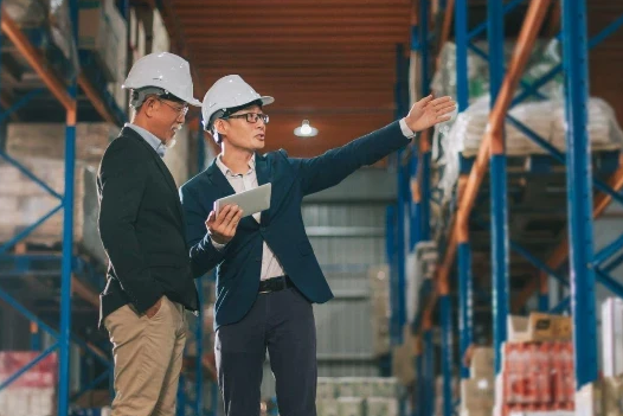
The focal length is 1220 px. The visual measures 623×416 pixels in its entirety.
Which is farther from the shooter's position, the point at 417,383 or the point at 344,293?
the point at 344,293

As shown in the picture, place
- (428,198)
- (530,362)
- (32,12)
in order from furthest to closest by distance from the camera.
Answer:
(428,198) > (32,12) > (530,362)

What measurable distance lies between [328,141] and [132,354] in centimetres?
1795

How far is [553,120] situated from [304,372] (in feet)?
13.4

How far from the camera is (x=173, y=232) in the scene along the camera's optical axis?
14.9ft

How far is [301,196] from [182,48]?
13.4m

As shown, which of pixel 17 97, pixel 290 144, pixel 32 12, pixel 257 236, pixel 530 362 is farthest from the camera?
pixel 290 144

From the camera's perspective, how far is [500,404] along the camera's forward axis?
7.35m

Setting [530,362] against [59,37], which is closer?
[530,362]

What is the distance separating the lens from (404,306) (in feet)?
62.9

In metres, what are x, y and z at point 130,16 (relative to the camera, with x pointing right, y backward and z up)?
(-2.22, -15.27, 2.36)

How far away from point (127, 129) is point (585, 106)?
7.12 ft

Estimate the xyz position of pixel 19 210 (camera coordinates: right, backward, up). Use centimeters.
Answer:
(-267, -1131, -3)

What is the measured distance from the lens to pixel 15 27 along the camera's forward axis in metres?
10.3

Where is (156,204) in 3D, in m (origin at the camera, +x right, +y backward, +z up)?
(-0.57, -4.52, 0.01)

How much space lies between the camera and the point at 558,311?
630 inches

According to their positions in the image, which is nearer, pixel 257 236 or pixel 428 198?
pixel 257 236

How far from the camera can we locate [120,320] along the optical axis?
4389 mm

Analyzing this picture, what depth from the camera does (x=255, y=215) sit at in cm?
488

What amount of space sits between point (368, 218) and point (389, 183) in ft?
2.95

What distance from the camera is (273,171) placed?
16.5 ft

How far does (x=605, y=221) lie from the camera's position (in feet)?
70.7

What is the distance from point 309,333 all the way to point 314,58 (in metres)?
14.1
